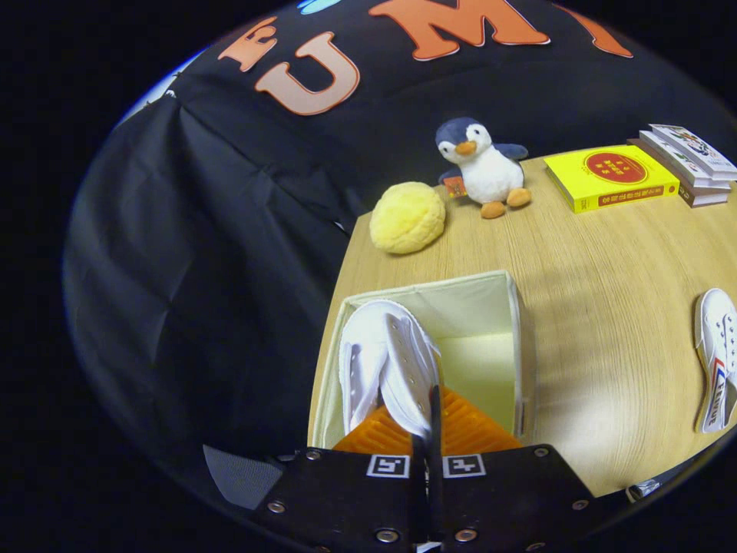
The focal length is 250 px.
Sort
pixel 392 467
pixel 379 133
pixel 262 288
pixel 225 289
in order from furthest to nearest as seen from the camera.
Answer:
1. pixel 262 288
2. pixel 225 289
3. pixel 379 133
4. pixel 392 467

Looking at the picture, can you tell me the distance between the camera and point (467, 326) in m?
0.296

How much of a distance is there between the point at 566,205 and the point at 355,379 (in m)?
0.473

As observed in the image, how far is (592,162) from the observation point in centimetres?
30.3

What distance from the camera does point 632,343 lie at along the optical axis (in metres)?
0.165

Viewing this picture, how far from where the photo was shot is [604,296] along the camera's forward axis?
0.738 feet

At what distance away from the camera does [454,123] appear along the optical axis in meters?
0.353

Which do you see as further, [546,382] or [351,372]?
[546,382]

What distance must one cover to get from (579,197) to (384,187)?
2.189 ft

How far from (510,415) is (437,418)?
21.2 centimetres

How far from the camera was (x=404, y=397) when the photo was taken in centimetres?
10.8

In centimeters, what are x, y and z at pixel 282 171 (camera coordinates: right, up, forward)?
(-35.4, 45.7, 86.5)

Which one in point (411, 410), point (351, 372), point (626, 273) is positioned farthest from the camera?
point (626, 273)

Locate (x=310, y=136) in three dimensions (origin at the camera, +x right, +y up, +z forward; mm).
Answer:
(-228, 537, 720)

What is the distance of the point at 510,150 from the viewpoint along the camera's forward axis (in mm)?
349

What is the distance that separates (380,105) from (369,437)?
774 mm

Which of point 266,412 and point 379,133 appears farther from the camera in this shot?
point 266,412

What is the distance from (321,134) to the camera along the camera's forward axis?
0.705 m

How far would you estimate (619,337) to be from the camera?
0.183 m

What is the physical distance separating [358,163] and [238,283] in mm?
639

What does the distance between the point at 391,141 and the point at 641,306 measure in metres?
0.761

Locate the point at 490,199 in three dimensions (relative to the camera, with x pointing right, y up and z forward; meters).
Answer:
(0.222, 0.172, 0.414)

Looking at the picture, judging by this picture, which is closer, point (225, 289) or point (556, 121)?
point (556, 121)
